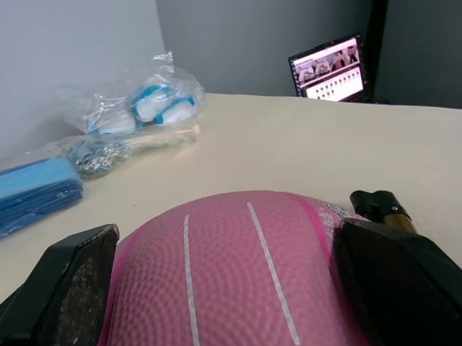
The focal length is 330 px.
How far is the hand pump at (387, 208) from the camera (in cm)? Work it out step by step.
Physical span ≈ 5.6 cm
Opposite edges: (349, 196), (408, 215)
Span in the image = sqrt((408 - 349)^2 + (215 - 196)^2) = 62 px
Depth = focal length * physical span / span in the image = 330 * 5.6 / 62 = 29.8 cm
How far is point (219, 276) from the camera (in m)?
0.078
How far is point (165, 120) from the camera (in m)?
0.585
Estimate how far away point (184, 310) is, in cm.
7.5
